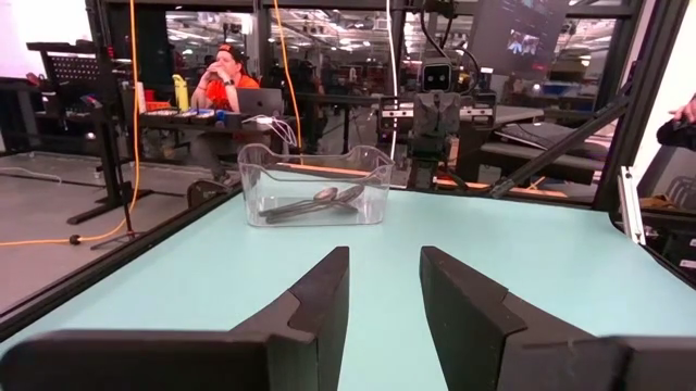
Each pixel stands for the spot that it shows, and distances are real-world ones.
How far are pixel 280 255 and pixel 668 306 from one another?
494mm

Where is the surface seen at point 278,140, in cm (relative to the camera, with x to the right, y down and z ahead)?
(-47.3, -38.2, 230.9)

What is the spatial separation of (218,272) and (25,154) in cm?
529.1

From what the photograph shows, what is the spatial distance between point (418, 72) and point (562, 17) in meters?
1.042

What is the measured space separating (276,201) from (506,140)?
2.703 ft

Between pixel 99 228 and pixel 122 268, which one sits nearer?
pixel 122 268

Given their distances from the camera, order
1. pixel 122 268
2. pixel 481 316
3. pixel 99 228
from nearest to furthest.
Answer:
pixel 481 316 < pixel 122 268 < pixel 99 228

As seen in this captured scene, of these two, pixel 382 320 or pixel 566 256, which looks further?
pixel 566 256

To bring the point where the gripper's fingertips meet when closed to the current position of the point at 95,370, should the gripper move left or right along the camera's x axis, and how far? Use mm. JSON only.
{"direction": "left", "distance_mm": 37}

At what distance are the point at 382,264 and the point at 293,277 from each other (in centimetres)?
12.5

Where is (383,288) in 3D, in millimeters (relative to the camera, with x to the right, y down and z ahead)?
(40, 110, 433)

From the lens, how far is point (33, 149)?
4.009 metres

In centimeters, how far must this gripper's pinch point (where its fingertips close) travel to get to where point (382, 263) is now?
38.6

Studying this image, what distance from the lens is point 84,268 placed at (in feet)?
1.319

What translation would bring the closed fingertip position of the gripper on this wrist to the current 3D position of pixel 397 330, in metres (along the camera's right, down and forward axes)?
(0.038, 0.117, 0.252)

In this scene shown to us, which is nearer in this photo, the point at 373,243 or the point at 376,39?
the point at 373,243

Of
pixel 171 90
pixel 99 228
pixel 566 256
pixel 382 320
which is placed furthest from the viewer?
pixel 171 90

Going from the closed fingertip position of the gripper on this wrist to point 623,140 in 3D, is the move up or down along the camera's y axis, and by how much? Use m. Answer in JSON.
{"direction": "up", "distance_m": 0.129}

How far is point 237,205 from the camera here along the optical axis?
0.654 meters

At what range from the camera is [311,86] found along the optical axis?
11.930ft

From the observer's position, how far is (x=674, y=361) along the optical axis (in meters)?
0.035

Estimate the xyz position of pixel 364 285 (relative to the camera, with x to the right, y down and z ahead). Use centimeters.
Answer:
(1.7, 10.7, 43.6)

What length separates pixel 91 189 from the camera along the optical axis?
127.16 inches

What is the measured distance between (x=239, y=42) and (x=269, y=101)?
1.438 meters

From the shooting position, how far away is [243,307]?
0.380 m

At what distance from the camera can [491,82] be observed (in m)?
1.096

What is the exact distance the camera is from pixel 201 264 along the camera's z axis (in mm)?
456
